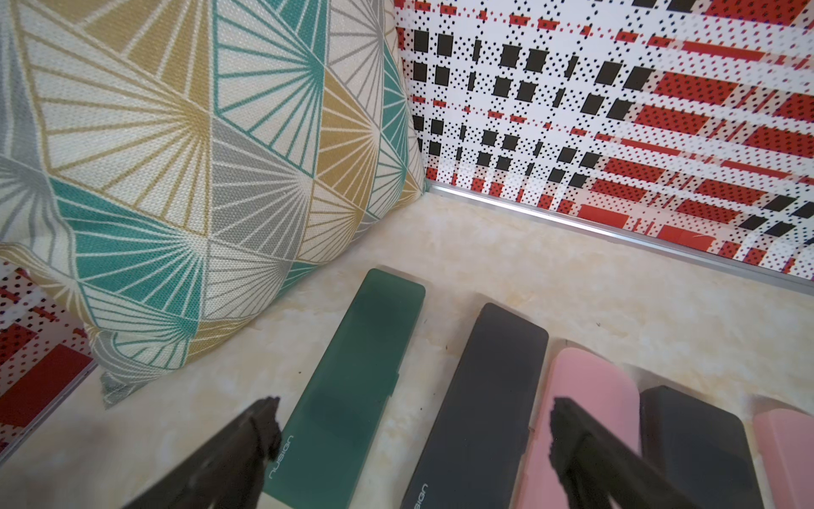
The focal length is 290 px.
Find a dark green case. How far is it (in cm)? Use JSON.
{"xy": [352, 388], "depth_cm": 24.7}
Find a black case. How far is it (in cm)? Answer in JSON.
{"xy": [484, 409], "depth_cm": 24.0}
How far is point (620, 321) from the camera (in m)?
0.32
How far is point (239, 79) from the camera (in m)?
0.17
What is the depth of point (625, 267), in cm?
36.3
